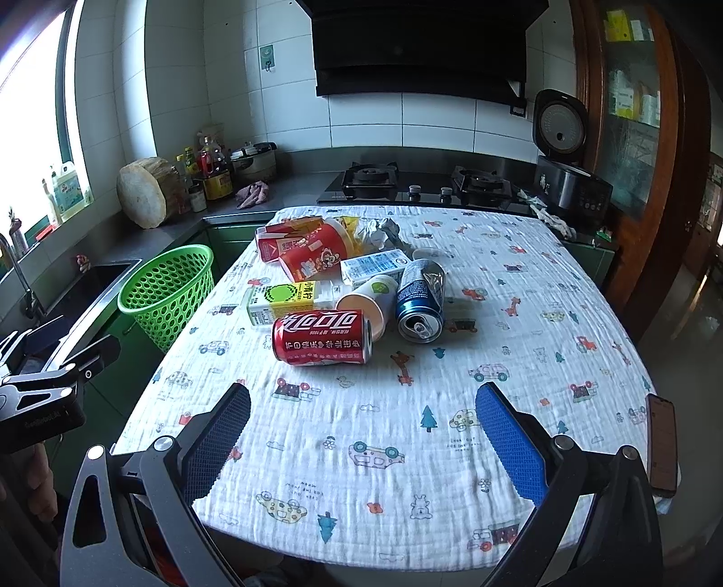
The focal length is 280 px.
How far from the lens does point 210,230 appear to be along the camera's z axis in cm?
90.8

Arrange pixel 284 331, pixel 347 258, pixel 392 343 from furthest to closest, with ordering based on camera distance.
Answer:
pixel 347 258
pixel 392 343
pixel 284 331

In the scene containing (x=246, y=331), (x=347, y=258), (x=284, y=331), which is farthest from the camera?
(x=347, y=258)

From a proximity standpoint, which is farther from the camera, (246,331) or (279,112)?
(279,112)

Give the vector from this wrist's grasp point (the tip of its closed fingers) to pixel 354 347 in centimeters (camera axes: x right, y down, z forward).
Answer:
(-0.8, 0.7, 17.2)

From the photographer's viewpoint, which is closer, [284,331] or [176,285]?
[284,331]

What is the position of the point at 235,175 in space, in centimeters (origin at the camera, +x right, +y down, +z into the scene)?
(-55.7, -58.8, 105.0)

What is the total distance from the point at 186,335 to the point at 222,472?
250mm

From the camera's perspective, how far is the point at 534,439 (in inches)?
2.64

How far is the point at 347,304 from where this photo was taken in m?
0.340

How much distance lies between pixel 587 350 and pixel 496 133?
110.2cm

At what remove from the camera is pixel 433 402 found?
29.3 centimetres

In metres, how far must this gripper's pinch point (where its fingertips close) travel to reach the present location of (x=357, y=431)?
0.170

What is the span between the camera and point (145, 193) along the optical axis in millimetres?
771

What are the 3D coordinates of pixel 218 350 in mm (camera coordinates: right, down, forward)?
(-208, 63, 366)

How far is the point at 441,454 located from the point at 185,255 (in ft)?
2.406

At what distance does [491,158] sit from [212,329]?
4.187ft

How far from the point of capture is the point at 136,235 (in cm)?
85.5

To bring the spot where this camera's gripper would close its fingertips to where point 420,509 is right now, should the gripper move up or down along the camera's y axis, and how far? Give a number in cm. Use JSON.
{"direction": "down", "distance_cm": 14.9}

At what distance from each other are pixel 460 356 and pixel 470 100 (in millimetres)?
1166

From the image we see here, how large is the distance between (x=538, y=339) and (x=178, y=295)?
2.079 ft

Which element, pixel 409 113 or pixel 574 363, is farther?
pixel 409 113

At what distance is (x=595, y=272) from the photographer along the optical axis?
731mm

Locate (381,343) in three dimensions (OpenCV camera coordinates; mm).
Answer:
(27, 48, 366)

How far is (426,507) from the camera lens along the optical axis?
20.3 centimetres

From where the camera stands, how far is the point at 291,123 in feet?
3.544

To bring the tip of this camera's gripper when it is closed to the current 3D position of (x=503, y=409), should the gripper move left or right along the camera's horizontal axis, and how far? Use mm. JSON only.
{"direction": "right", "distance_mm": 50}
